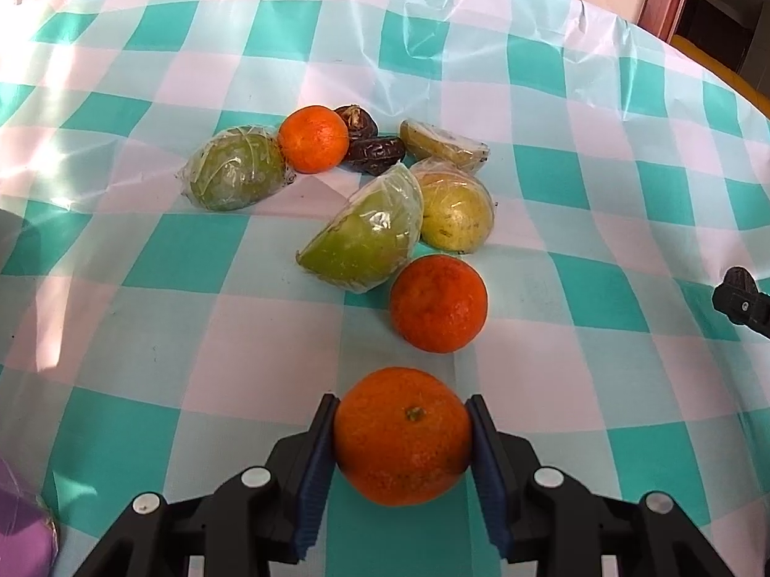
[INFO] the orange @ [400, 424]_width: 1.5 inches
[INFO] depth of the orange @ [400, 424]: 3.7 inches
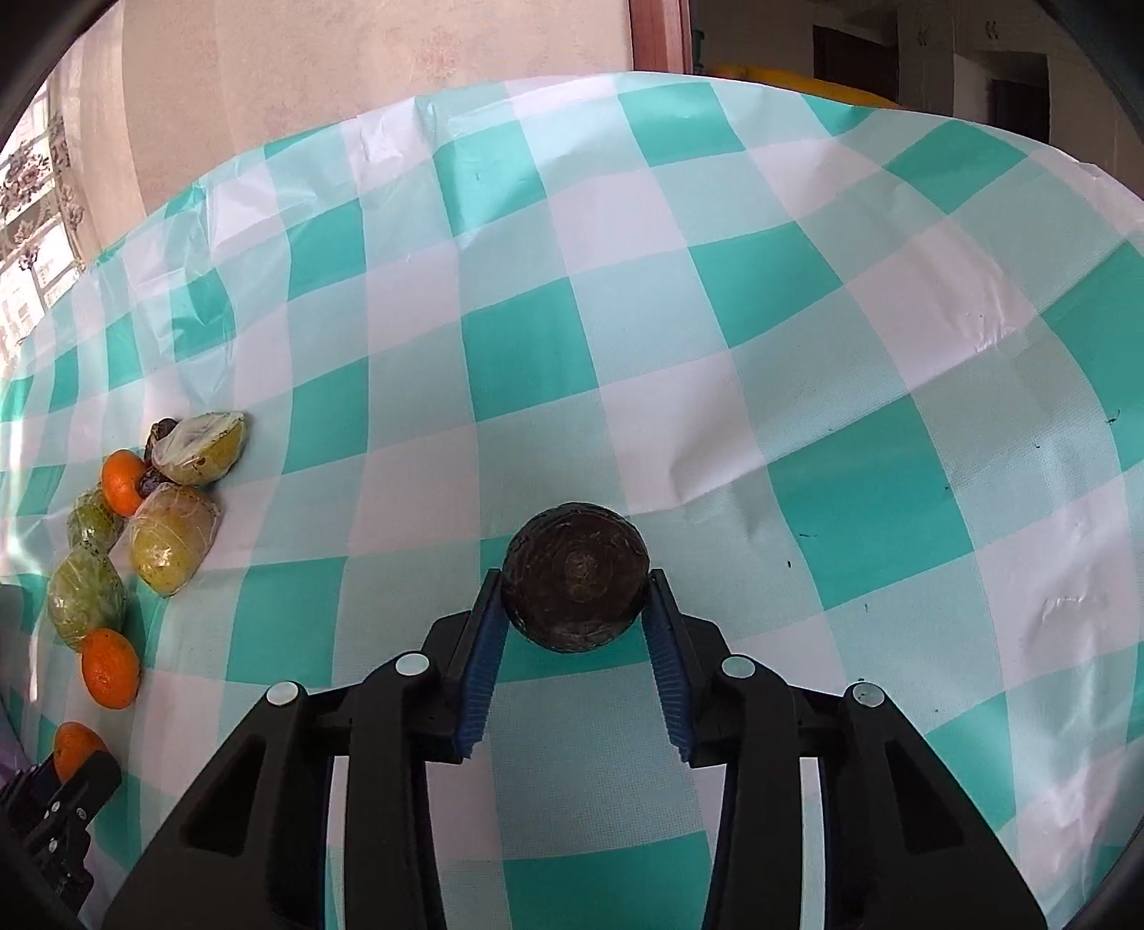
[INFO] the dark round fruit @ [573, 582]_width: 1.5 inches
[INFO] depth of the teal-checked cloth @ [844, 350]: 5.0 inches
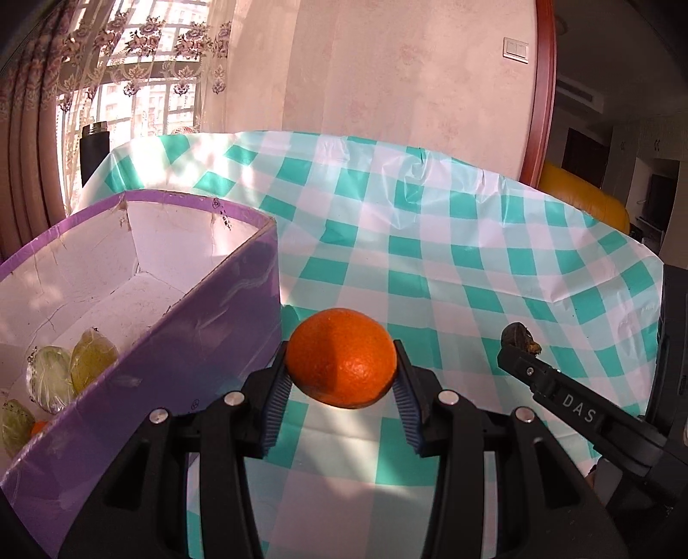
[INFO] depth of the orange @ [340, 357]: 3.6 inches
